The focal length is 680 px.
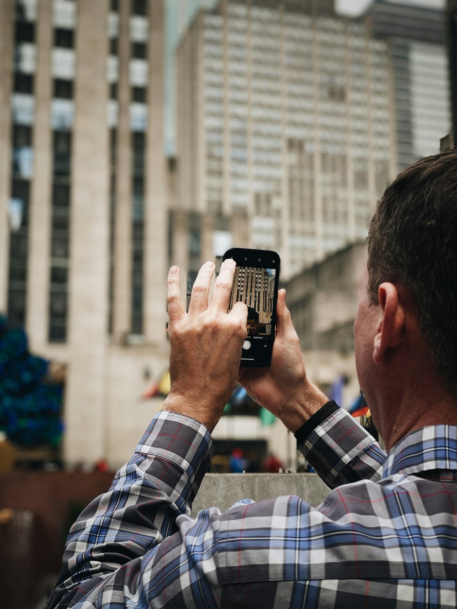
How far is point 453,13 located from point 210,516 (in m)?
4.90

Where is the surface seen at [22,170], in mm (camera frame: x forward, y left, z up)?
(42875, 13018, 8477)

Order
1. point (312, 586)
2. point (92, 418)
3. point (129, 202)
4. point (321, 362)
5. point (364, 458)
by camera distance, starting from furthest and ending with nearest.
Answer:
point (129, 202)
point (92, 418)
point (321, 362)
point (364, 458)
point (312, 586)

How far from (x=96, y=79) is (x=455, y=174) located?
4646 centimetres

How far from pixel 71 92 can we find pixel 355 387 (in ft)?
144

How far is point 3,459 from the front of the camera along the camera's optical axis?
12898mm

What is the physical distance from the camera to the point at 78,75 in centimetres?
4406

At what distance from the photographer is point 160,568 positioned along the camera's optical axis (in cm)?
112

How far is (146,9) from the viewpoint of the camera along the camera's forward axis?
51.7 metres

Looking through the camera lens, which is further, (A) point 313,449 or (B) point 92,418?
(B) point 92,418

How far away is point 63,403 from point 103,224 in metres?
11.3

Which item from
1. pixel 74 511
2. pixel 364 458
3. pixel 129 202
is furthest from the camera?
pixel 129 202

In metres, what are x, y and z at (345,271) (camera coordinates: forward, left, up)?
(43.06, -7.43, 2.08)

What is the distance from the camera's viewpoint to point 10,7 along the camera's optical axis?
44.6m

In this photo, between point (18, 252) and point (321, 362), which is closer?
point (321, 362)

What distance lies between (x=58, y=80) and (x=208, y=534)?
4676cm

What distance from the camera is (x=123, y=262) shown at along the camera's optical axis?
49125 mm

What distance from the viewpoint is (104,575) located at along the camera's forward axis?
1.20 metres

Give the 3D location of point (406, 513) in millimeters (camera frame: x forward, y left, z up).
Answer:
(1099, -289, -338)

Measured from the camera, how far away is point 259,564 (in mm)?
1066

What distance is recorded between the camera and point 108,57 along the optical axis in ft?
147

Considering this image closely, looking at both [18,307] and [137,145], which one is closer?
[18,307]

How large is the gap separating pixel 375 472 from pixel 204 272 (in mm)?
642
